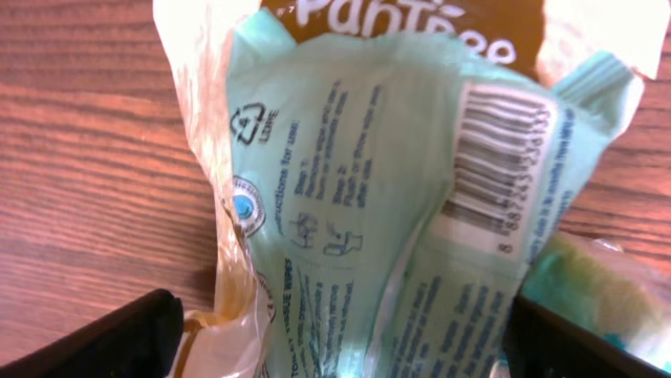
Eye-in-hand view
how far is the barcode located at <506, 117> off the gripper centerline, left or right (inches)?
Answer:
1.7 in to the right
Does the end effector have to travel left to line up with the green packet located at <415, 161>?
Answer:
No
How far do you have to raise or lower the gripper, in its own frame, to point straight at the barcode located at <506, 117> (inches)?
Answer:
2.0 in up
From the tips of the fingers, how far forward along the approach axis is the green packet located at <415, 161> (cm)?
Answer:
0.8 cm
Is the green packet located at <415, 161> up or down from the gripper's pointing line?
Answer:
Up
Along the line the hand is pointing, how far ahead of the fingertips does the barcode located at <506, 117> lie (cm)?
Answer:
1.3 cm
